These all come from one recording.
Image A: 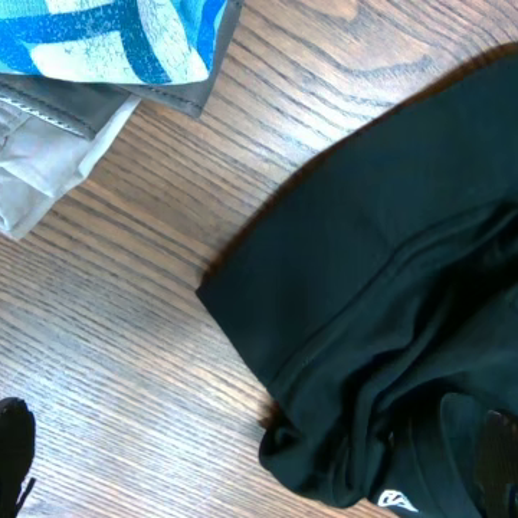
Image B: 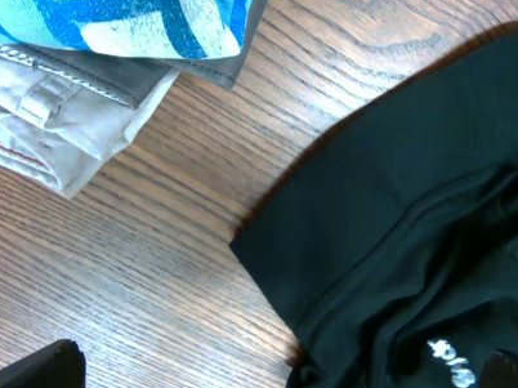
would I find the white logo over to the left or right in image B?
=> right
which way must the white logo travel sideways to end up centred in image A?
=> left
